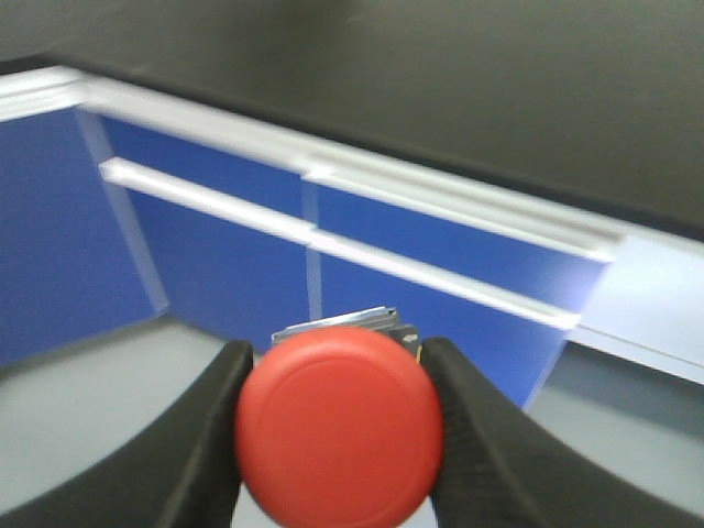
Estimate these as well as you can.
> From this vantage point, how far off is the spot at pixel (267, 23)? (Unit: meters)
roughly 0.836 m
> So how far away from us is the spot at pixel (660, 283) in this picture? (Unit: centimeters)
roughly 97.7 cm
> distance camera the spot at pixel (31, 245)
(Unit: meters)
roughly 1.009 m
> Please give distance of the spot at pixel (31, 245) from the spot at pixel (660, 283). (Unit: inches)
roughly 44.9 in
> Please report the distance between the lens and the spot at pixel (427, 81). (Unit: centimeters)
roughly 69.9 cm
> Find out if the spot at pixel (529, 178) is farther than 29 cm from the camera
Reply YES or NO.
YES
